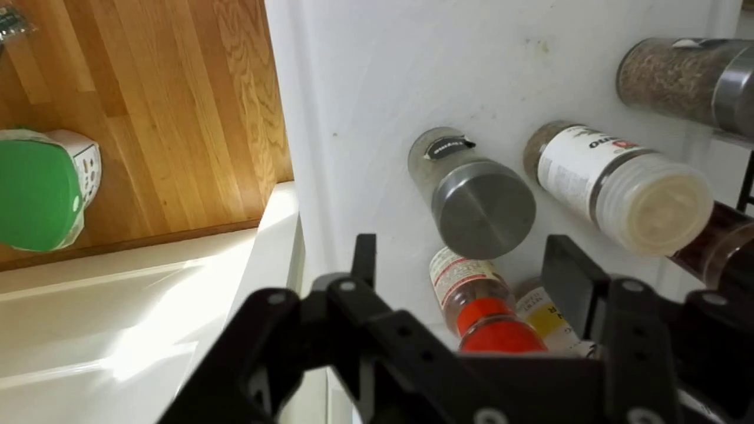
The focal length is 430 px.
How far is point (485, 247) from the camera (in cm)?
19.4
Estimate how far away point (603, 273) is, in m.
0.130
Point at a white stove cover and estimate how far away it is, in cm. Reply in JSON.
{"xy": [354, 176], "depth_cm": 27.7}
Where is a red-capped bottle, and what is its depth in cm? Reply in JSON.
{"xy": [501, 324], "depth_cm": 22.5}
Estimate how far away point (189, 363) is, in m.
0.787
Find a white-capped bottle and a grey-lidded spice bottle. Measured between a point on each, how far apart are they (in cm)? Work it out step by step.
White-capped bottle: pixel (618, 182), depth ≈ 19.6 cm
Grey-lidded spice bottle: pixel (468, 192), depth ≈ 19.1 cm
Offset in the image plane ≈ 6.9 cm
Depth offset = 19.6 - 19.1 = 0.5 cm
Distance = √(offset in the image plane² + depth offset²) = √(6.9² + 0.5²) = 6.9 cm
